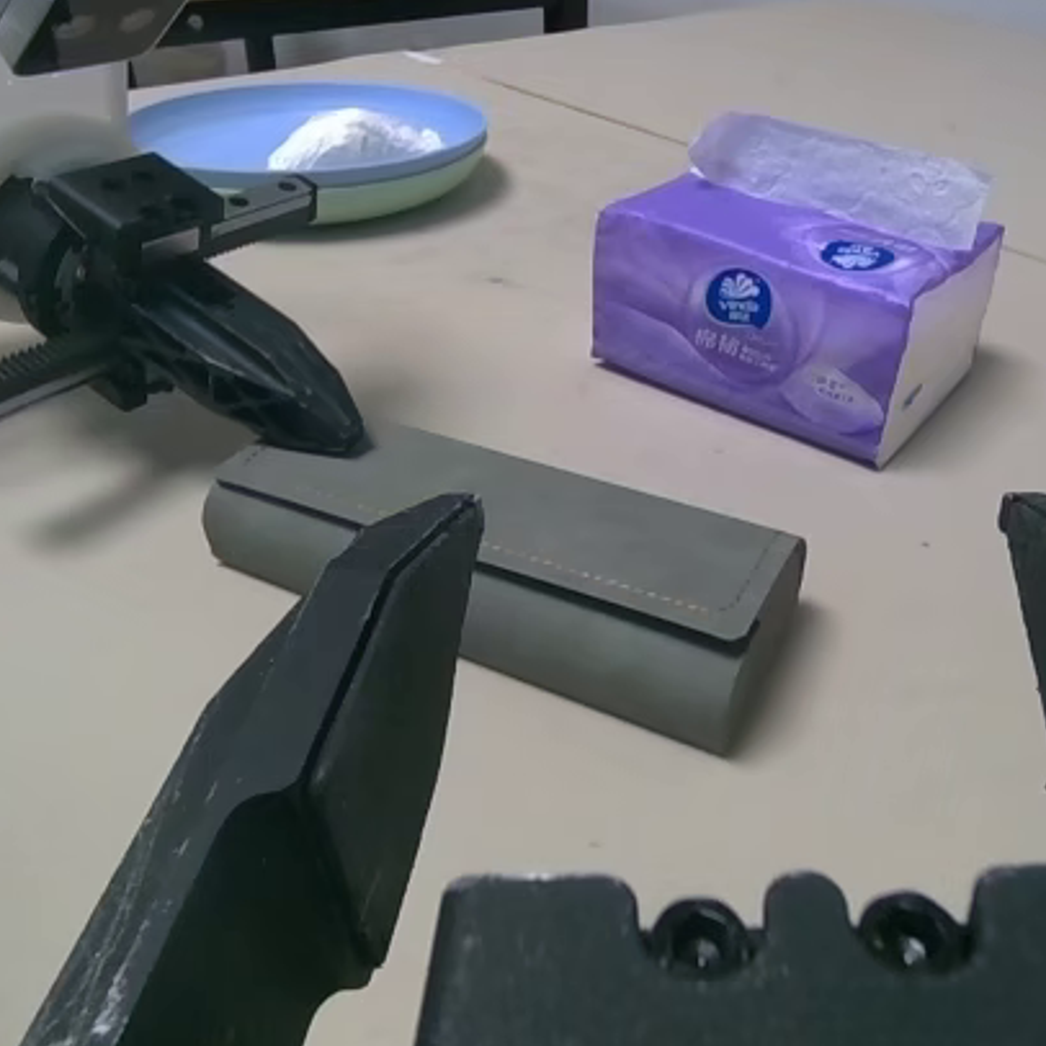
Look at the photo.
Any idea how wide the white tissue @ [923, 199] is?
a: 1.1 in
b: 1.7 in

a

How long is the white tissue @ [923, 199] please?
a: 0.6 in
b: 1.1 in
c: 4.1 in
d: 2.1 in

c

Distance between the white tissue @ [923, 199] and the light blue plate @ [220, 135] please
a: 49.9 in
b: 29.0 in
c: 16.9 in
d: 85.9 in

c

